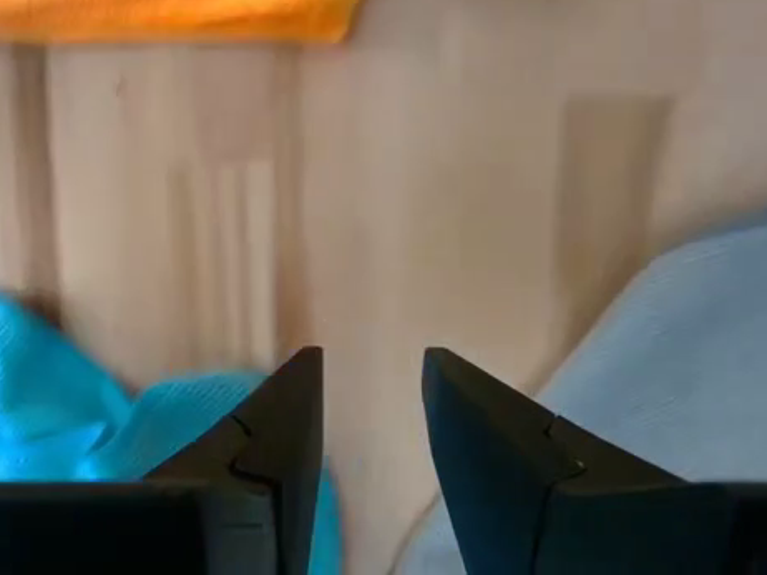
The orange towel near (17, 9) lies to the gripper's left.
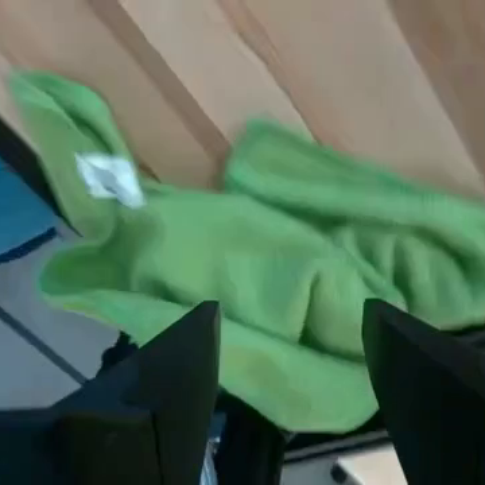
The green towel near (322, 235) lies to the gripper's right.
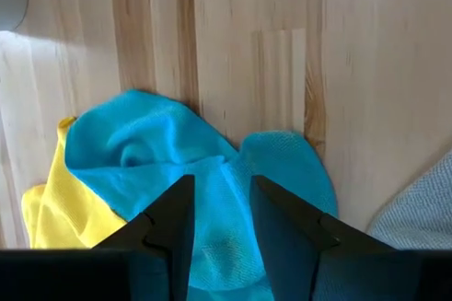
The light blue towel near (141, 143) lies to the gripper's left.
